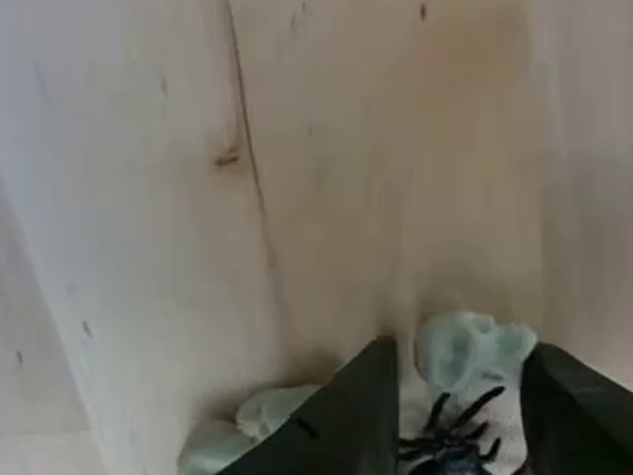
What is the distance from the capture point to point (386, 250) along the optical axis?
9.9 cm

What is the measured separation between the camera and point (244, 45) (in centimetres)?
9.5

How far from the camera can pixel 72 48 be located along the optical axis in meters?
0.101

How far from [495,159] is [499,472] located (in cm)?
5.9

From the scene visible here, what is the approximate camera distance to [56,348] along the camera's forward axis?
0.119m

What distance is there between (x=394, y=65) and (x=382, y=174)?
17 mm

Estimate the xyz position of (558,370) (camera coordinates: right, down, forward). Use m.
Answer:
(0.037, 0.020, 0.087)

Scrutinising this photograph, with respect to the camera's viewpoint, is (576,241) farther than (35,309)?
No

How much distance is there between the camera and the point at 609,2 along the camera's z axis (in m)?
0.081

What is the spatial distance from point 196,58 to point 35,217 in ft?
0.133

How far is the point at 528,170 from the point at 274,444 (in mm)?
55

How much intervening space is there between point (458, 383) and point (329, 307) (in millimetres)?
26

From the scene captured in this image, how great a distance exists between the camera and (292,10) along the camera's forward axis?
9.2 centimetres

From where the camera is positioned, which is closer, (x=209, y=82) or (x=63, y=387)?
(x=209, y=82)

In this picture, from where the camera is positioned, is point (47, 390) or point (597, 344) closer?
point (597, 344)

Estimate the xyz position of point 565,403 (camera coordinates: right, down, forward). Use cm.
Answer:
(3.5, 2.3, 7.8)

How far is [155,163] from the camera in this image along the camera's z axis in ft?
0.341

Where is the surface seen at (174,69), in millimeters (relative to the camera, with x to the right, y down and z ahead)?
(-21, -26, 99)

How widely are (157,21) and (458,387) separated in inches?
2.96

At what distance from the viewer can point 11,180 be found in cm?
11.1

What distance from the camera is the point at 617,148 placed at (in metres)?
0.086
